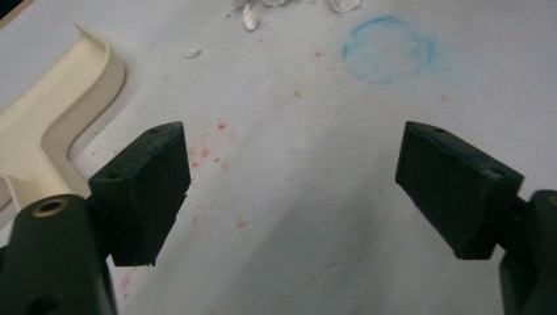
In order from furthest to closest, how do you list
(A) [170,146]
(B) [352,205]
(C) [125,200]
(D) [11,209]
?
(D) [11,209], (B) [352,205], (A) [170,146], (C) [125,200]

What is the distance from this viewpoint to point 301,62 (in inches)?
6.53

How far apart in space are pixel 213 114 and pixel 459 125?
0.410 feet

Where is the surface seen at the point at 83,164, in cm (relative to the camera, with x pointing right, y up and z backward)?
(-12.3, -0.4, -17.8)

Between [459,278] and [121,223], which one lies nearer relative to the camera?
[121,223]

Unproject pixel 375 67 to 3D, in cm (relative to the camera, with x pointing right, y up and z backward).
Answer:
(5.1, 4.8, -15.0)

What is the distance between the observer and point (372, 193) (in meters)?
0.121

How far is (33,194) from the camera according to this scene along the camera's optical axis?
163 millimetres

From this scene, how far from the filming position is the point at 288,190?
0.132 metres

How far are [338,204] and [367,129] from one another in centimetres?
3.9

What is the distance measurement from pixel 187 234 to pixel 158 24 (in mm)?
179

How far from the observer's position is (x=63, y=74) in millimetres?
229

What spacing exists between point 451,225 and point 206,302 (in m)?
0.098

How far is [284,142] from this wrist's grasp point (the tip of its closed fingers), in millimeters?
37

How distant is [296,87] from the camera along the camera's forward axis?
0.520ft

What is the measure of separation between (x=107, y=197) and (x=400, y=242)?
0.101 m

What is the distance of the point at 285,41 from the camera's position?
0.177 m

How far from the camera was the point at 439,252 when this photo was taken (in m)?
0.105

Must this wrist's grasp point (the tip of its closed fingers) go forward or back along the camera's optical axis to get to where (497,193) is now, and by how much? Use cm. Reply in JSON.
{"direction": "back", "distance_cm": 4.2}

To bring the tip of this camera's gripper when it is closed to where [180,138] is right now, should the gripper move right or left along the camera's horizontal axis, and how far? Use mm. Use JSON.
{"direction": "left", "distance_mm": 39}

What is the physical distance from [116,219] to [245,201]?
0.224ft

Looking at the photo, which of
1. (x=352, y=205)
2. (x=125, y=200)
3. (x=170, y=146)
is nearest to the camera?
(x=125, y=200)

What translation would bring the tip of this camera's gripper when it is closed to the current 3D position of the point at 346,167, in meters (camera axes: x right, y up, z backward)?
(0.026, -0.009, -0.022)

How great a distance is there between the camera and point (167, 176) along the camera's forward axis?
9.1 centimetres

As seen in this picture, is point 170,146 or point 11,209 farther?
point 11,209

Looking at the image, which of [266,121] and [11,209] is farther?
[11,209]

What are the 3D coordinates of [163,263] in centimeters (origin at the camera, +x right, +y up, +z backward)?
(-5.4, -4.9, -13.3)
